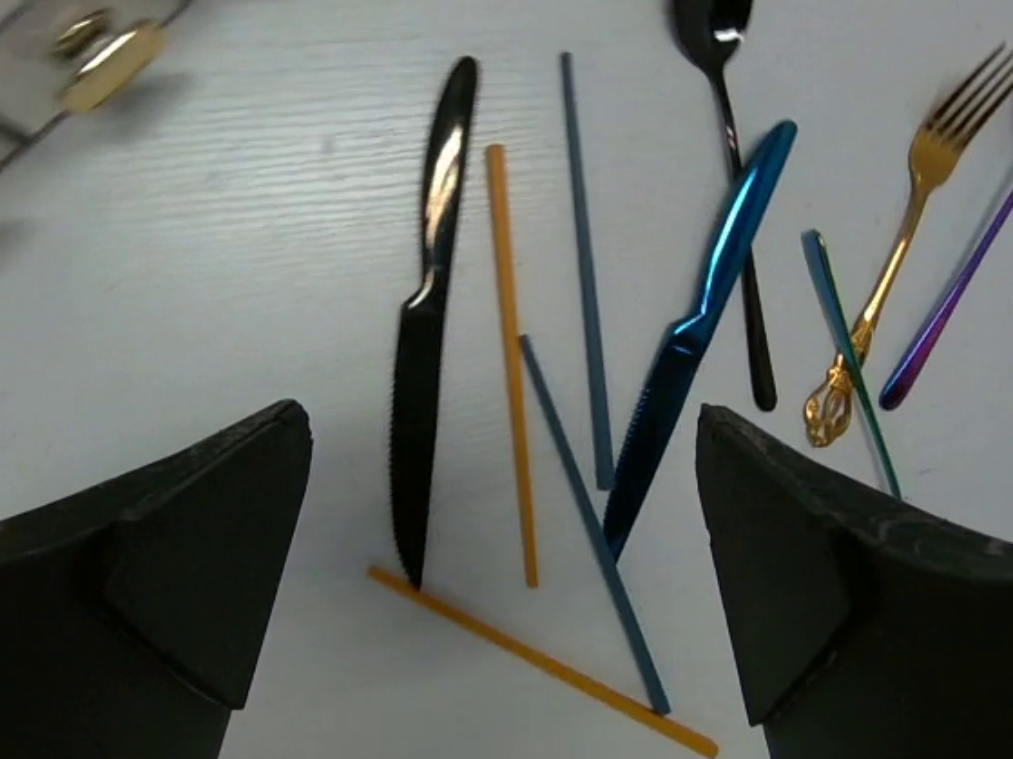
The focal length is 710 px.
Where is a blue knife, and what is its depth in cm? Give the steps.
Pixel: (689, 337)
Edges: (605, 534), (779, 123)
Span in pixels = √((779 − 605)² + (534 − 123)²) = 446 px
Real span ≈ 19.7 cm
Distance = focal length × real span / span in pixels = 710 × 19.7 / 446 = 31.4 cm
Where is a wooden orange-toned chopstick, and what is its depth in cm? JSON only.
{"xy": [685, 736], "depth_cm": 33.2}
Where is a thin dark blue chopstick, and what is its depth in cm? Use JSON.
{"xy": [640, 651], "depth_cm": 32.3}
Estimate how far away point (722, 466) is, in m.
0.127
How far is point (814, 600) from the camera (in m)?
0.086
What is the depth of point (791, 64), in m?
0.325
